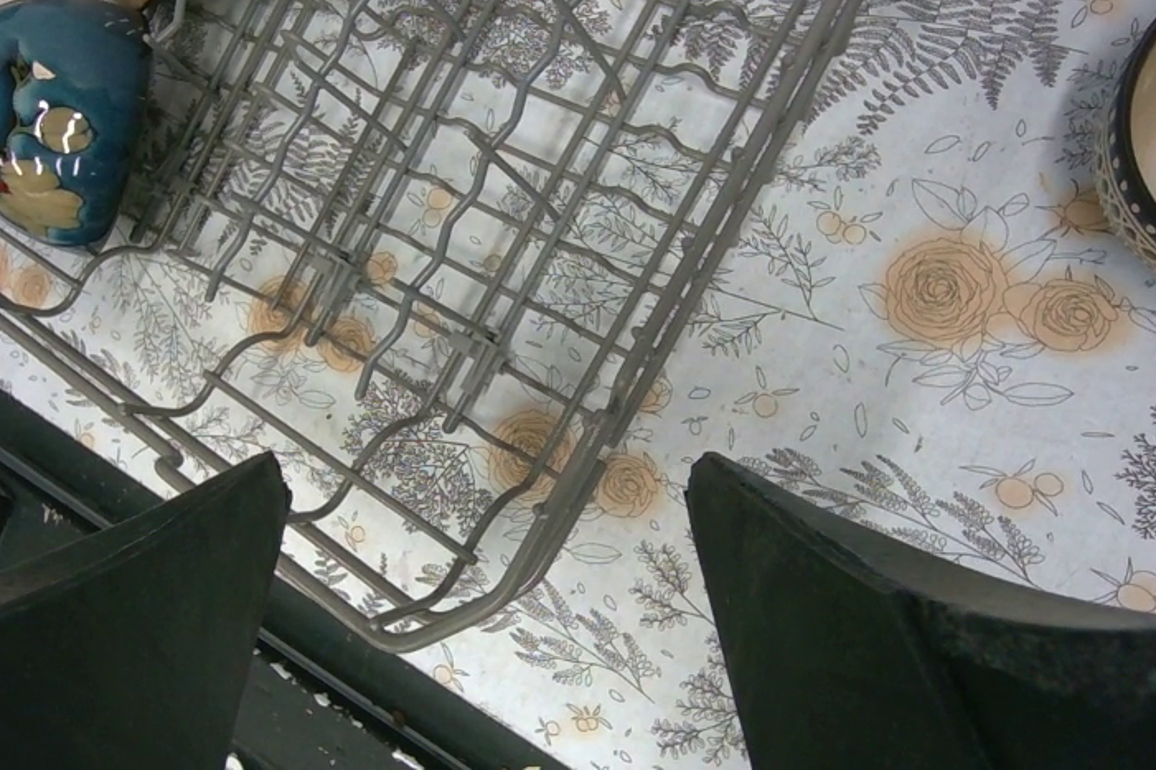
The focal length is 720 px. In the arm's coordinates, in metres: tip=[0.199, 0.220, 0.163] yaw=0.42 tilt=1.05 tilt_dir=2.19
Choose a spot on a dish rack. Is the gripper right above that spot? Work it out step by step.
Dish rack: pixel (269, 45)
Going straight down, the gripper lands at: (613, 475)
Error right in the image ~ -0.173 m
Error up in the image ~ 0.227 m
Image right, in the arm's axes = (cos(yaw), sin(yaw)) = (cos(0.42), sin(0.42)) = (0.913, 0.408)
Image up, in the arm's axes = (-sin(yaw), cos(yaw)) = (-0.408, 0.913)
Move = error right * image right + error up * image up = -0.173 * (0.913, 0.408) + 0.227 * (-0.408, 0.913) = (-0.251, 0.137) m
Goal = tip + move = (0.199, 0.220) + (-0.251, 0.137) = (-0.052, 0.357) m
Length of the move = sqrt((-0.251)**2 + 0.137**2) = 0.286 m
Lined up (within 0.02 m)? 0.286 >= 0.02, so no
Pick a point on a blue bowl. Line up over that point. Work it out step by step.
Blue bowl: pixel (51, 60)
Going straight down, the gripper lands at: (613, 475)
Error right in the image ~ -0.211 m
Error up in the image ~ 0.172 m
Image right, in the arm's axes = (cos(yaw), sin(yaw)) = (cos(0.42), sin(0.42)) = (0.913, 0.408)
Image up, in the arm's axes = (-sin(yaw), cos(yaw)) = (-0.408, 0.913)
Move = error right * image right + error up * image up = -0.211 * (0.913, 0.408) + 0.172 * (-0.408, 0.913) = (-0.263, 0.071) m
Goal = tip + move = (0.199, 0.220) + (-0.263, 0.071) = (-0.064, 0.291) m
Length of the move = sqrt((-0.263)**2 + 0.071**2) = 0.272 m
Lined up before moving (within 0.02 m)? 0.272 >= 0.02, so no
